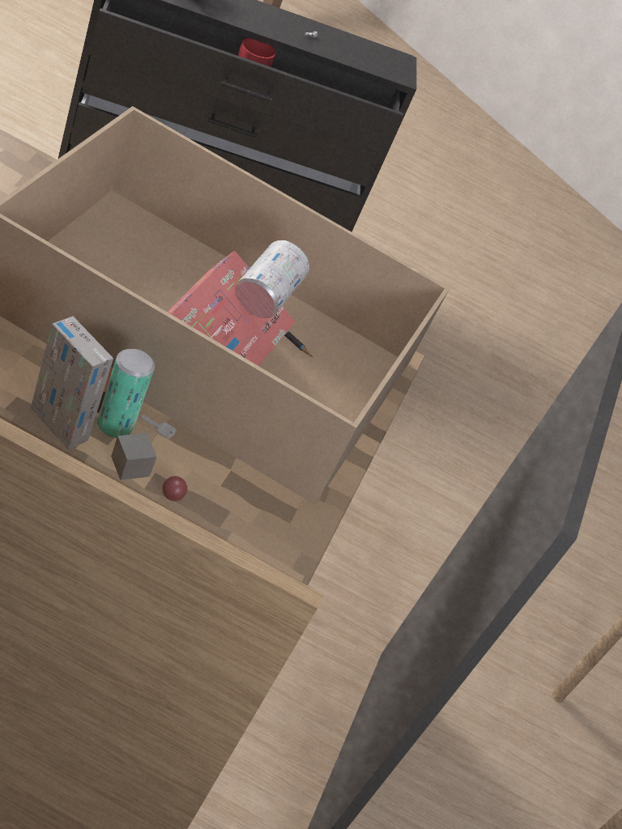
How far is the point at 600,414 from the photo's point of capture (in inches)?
63.07

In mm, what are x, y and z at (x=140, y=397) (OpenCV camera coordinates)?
(-234, -24, 1664)

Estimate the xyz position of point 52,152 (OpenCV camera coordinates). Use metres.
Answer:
(-0.725, -0.734, 3.395)

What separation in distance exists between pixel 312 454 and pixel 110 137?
64.9 centimetres

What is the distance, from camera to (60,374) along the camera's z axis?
1.617m

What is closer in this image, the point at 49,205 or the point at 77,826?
the point at 77,826

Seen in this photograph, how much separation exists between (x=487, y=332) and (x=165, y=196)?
1639mm

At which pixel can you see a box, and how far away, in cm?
[70,382], 160.6 cm

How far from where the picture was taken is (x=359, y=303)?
2.014 meters

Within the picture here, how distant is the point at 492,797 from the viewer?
2.436 meters

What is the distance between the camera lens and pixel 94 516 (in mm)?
1248

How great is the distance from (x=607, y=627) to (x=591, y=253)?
154.5 cm

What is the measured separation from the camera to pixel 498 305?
3.610m

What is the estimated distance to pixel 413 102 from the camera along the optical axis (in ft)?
14.057

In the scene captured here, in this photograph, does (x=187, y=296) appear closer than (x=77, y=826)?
No

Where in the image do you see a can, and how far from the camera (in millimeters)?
[272, 279], 1805 millimeters

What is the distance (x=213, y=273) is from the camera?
1837 millimetres

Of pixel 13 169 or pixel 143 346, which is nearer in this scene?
pixel 143 346

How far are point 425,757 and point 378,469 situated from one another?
764 mm
